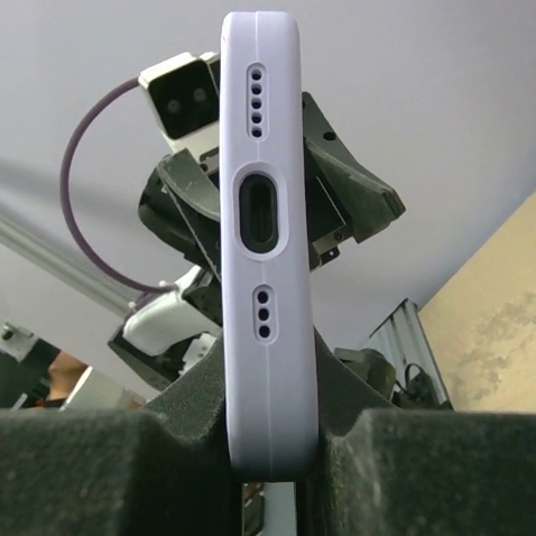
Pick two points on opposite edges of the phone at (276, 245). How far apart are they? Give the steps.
True size ≈ 1.3 cm
Edge pixels: (221, 247), (308, 245)
Size in the image = √((308 - 221)² + (247 - 245)²) = 87 px
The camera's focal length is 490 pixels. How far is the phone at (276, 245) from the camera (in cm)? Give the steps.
Depth = focal length · true size / size in the image = 490 · 1.3 / 87 = 7.3 cm
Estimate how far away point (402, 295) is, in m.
0.831
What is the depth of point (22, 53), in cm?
69.9
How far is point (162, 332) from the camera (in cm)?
55.9
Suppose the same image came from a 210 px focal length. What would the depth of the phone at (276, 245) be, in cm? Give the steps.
Depth = focal length · true size / size in the image = 210 · 1.3 / 87 = 3.1 cm
